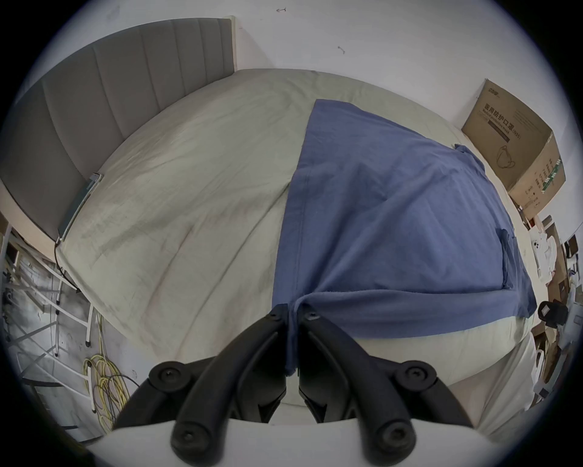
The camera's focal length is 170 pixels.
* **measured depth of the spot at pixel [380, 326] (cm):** 12.1
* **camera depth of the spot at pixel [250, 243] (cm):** 15.1
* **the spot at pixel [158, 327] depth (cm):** 10.6
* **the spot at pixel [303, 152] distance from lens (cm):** 22.4
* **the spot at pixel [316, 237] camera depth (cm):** 15.7
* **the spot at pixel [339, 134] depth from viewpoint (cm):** 25.9
